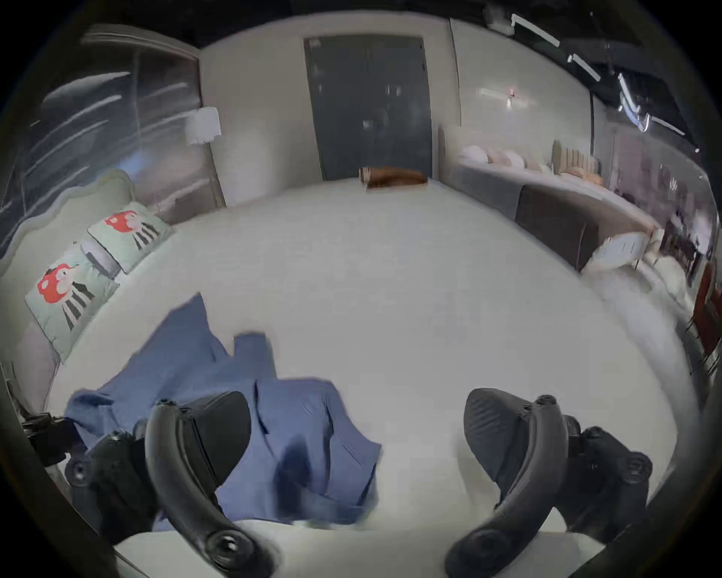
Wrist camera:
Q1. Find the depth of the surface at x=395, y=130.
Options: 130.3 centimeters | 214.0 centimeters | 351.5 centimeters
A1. 214.0 centimeters

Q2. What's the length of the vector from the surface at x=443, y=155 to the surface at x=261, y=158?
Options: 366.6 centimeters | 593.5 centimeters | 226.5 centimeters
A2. 226.5 centimeters

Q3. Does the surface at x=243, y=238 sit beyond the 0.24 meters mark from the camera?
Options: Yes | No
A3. Yes

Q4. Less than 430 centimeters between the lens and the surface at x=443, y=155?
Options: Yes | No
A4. Yes

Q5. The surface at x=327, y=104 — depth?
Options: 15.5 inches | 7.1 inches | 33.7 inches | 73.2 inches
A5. 73.2 inches

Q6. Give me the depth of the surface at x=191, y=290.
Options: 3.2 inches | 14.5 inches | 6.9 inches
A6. 14.5 inches

